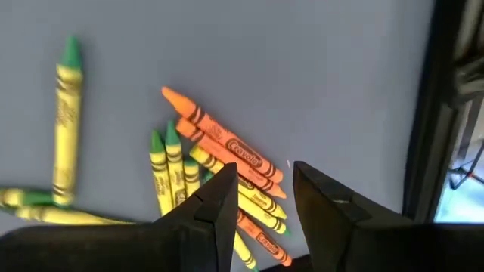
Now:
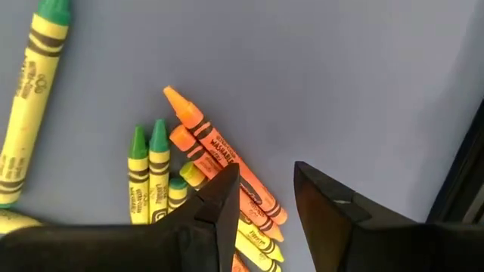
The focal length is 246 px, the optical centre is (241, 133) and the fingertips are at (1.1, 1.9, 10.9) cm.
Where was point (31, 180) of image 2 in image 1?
[80, 183]
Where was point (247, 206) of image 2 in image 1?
[248, 173]
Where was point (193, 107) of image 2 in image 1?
[187, 99]
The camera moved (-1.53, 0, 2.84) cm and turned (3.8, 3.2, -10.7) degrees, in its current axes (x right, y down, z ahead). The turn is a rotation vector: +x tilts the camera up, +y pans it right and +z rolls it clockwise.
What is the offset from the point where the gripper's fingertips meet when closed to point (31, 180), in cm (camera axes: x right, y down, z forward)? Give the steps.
Match in image 1: (80, 183)
Lens distortion: small
Without the rotation = (80, 183) rotated by (-3.8, -3.2, 10.7) degrees = (49, 169)
Disparity in x = 49 − 31 = 18 px
Pixels from centre = 49 − 241 = -192 px
Depth = (focal length × move right − pixels from centre × move ahead) / disparity = (246 × (-1.53) − (-192) × 2.84) / 18 = (-376.38 − (-545.28)) / 18 = 168.9 / 18 = 9.4 cm
Right of the camera = (x − centre x) × depth / focal length = (31 − 241) × 9.4 / 246 = -8.0 cm
Down from the camera = (y − centre y) × depth / focal length = (180 − 133) × 9.4 / 246 = 1.8 cm
Offset = (right, down, depth) − fingertips = (-8.0, 1.8, 9.4) − (1.1, 1.9, 10.9) = (-9.1, -0.1, -1.5) cm
Between the fingers? no
